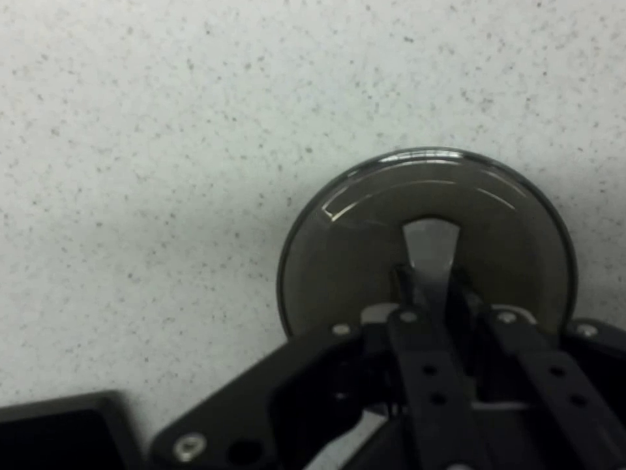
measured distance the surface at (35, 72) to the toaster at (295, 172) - Toaster not found.
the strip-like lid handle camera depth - 17 centimetres.
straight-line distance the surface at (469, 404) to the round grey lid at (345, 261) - 9 centimetres.
